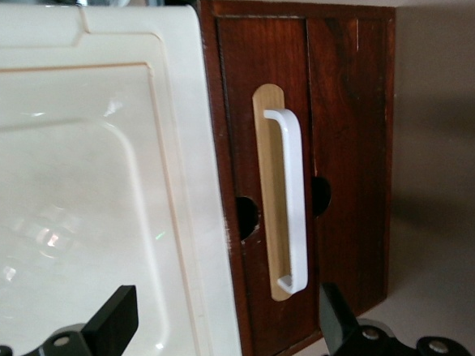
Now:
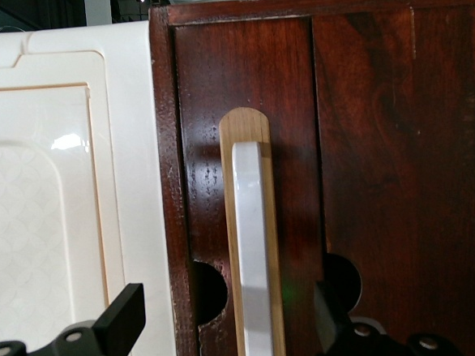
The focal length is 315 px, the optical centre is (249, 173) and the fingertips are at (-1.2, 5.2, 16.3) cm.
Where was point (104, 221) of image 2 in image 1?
[171, 178]
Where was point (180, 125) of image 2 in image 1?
[225, 98]
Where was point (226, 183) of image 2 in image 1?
[260, 139]
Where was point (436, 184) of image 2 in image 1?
[365, 128]
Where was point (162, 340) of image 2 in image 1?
[219, 257]
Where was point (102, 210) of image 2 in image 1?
[169, 169]
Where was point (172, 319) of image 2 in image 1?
[225, 241]
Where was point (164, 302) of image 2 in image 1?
[219, 230]
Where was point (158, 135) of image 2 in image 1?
[211, 107]
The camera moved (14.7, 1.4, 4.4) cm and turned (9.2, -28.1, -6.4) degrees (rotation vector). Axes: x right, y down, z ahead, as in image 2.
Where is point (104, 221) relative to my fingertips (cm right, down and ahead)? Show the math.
In image 1: (171, 178)
Lens distortion: small
With the camera's turn undone = (171, 178) rotated by (-9.2, 28.1, 6.4) degrees = (326, 230)
Disparity in x = 326 - 104 = 222 px
Pixels from centre = 326 - 249 = 77 px
Depth = (focal length * move right - pixels from centre * move ahead) / disparity = (315 * 14.7 - 77 * 4.4) / 222 = (4630.5 - 338.8) / 222 = 4291.7 / 222 = 19.3 cm
Right of the camera = (x - centre x) * depth / focal length = (104 - 249) * 19.3 / 315 = -8.9 cm
Down from the camera = (y - centre y) * depth / focal length = (221 - 173) * 19.3 / 315 = 2.9 cm
Offset = (right, down, depth) - fingertips = (-8.9, 2.9, 19.3) - (-1.2, 5.2, 16.3) = (-7.7, -2.3, 3.0) cm
Between the fingers? no
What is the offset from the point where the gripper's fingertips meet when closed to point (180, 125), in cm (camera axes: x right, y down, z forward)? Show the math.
In image 1: (225, 98)
Lens distortion: small
With the camera's turn undone = (225, 98) rotated by (-9.2, 28.1, 6.4) degrees = (393, 153)
Disparity in x = 393 - 180 = 213 px
Pixels from centre = 393 - 249 = 144 px
Depth = (focal length * move right - pixels from centre * move ahead) / disparity = (315 * 14.7 - 144 * 4.4) / 213 = (4630.5 - 633.6) / 213 = 3996.9 / 213 = 18.8 cm
Right of the camera = (x - centre x) * depth / focal length = (180 - 249) * 18.8 / 315 = -4.1 cm
Down from the camera = (y - centre y) * depth / focal length = (125 - 173) * 18.8 / 315 = -2.9 cm
Offset = (right, down, depth) - fingertips = (-4.1, -2.9, 18.8) - (-1.2, 5.2, 16.3) = (-2.9, -8.1, 2.5) cm
Between the fingers? no
